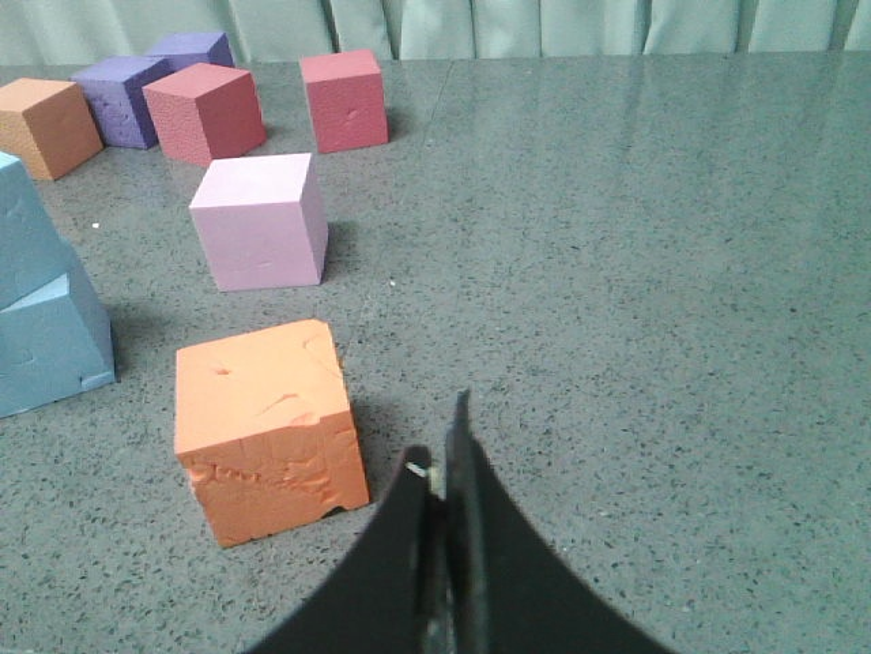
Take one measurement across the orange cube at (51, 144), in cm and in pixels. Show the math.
Actual size ≈ 8.1 cm
Opposite edges: (51, 81), (51, 179)
Apparent size = 179 − 81 = 98 px
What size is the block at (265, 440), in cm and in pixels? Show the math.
Actual size ≈ 8.1 cm
Opposite edges: (239, 335), (287, 527)
Apparent size = √((287 − 239)² + (527 − 335)²) = 198 px
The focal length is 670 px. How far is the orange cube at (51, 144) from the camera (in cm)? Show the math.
Depth = focal length × actual size ÷ apparent size = 670 × 8.1 ÷ 98 = 55.4 cm
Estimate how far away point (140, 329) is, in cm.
39.1
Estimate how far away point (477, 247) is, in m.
0.434
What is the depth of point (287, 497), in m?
0.267
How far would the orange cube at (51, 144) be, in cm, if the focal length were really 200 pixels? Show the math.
Depth = focal length × actual size ÷ apparent size = 200 × 8.1 ÷ 98 = 16.5 cm
